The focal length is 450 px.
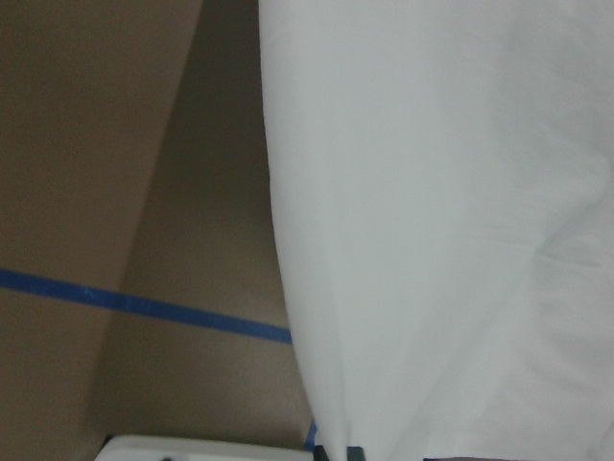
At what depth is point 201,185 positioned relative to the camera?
240 mm

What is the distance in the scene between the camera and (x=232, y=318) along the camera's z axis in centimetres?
25.9

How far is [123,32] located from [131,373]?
178mm

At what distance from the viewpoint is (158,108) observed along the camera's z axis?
0.23 metres

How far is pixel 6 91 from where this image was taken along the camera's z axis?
0.21m

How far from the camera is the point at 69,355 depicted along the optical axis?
9.29 inches

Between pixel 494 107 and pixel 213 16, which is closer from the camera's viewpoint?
pixel 213 16

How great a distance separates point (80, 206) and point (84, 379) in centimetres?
9.5

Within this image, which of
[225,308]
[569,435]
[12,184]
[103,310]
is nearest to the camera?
[12,184]

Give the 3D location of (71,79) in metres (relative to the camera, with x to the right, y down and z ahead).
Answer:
(-0.113, -0.073, 0.213)

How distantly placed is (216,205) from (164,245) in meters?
0.04

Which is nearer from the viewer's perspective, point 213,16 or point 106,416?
point 213,16

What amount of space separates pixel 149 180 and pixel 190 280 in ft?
0.19

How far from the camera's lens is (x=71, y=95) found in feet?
0.70

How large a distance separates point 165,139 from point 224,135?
31mm

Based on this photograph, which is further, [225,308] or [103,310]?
[225,308]

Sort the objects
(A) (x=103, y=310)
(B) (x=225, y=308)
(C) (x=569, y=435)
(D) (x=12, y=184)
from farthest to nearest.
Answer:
(C) (x=569, y=435)
(B) (x=225, y=308)
(A) (x=103, y=310)
(D) (x=12, y=184)

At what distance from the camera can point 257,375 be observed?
271 mm

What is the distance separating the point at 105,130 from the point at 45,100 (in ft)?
0.09

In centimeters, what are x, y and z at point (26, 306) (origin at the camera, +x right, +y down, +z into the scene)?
(-14.2, 3.7, 22.5)

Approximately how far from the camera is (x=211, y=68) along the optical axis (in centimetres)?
23.1

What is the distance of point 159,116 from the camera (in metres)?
0.23

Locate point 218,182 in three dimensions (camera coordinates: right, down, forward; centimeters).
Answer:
(-4.8, -2.7, 24.3)
